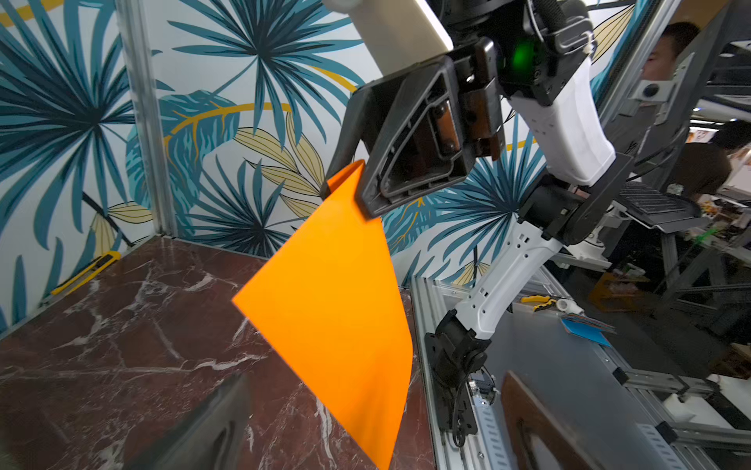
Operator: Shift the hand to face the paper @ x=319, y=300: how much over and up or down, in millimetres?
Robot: Left 21 mm; up 22 mm.
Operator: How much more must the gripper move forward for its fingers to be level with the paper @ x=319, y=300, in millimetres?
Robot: 15 mm.
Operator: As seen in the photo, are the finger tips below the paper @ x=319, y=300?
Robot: Yes.
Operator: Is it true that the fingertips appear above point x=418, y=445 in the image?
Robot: Yes.
